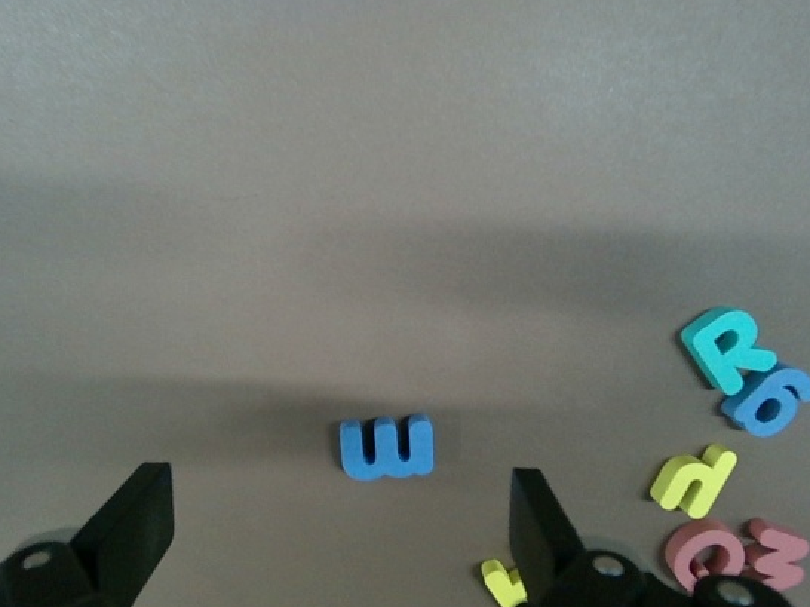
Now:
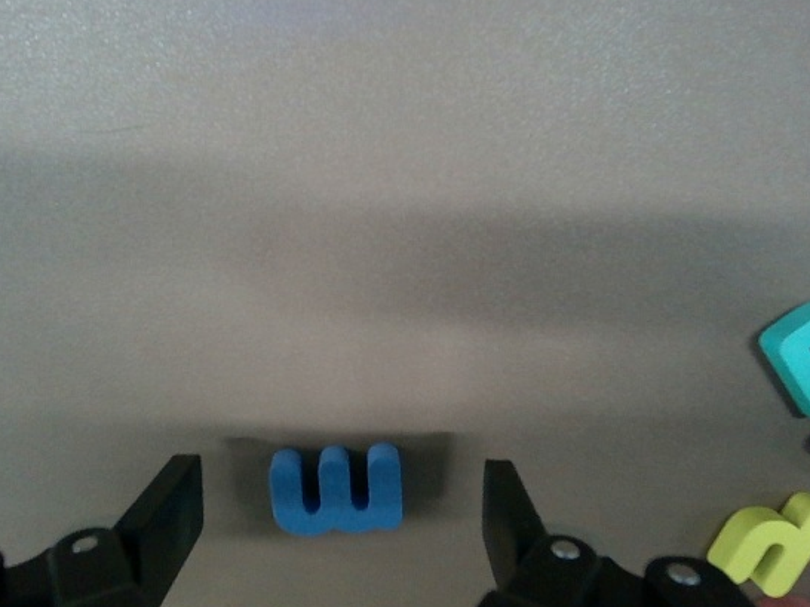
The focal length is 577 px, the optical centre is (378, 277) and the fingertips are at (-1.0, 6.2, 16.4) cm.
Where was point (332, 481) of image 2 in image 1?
[384, 442]
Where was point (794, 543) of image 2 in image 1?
[708, 479]
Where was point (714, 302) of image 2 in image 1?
[647, 307]
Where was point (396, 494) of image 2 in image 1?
[428, 450]
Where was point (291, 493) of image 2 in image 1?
[355, 449]
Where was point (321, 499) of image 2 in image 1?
[376, 453]
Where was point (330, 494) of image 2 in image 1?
[383, 451]
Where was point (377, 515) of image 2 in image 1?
[416, 463]
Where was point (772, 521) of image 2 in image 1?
[692, 464]
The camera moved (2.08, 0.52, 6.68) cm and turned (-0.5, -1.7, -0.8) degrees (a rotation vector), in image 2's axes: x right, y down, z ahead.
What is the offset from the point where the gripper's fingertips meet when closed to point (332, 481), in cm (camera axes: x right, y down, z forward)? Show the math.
Same point in image 1: (384, 442)
Lens distortion: small
Corrected for the turn = (384, 442) rotated by (0.5, 1.7, 0.8) degrees = (399, 437)
Shift in x = 399 − 332 = 67 px
Pixels from centre = 399 − 378 = 21 px
Depth = (focal length × move right − pixels from centre × move ahead) ÷ shift = (577 × 2.08 − 21 × 6.68) ÷ 67 = (1200.16 − 140.28) ÷ 67 = 1059.88 ÷ 67 = 15.8 cm
Right of the camera = (x − centre x) × depth ÷ focal length = (332 − 378) × 15.8 ÷ 577 = -1.3 cm
Down from the camera = (y − centre y) × depth ÷ focal length = (481 − 277) × 15.8 ÷ 577 = 5.6 cm
From the fingertips = (right, down, depth) − fingertips = (-1.3, 5.6, 15.8) − (-1.0, 6.2, 16.4) = (-0.3, -0.6, -0.6) cm
Would closing now pinch that exact spot? yes
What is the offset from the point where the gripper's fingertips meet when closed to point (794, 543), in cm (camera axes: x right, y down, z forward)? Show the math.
Same point in image 1: (708, 479)
Lens distortion: small
Corrected for the turn = (708, 479) rotated by (0.5, 1.7, 0.8) degrees = (727, 482)
Shift in x = 727 − 794 = -67 px
Pixels from centre = 727 − 378 = 349 px
Depth = (focal length × move right − pixels from centre × move ahead) ÷ shift = (577 × 2.08 − 349 × 6.68) ÷ (-67) = (1200.16 − 2331.32) ÷ (-67) = -1131.16 ÷ (-67) = 16.9 cm
Right of the camera ≈ 12.3 cm
Down from the camera ≈ 7.9 cm
From the fingertips = (right, down, depth) − fingertips = (12.3, 7.9, 16.9) − (-1.0, 6.2, 16.4) = (13.3, 1.7, 0.5) cm
Would closing now pinch that exact spot? no
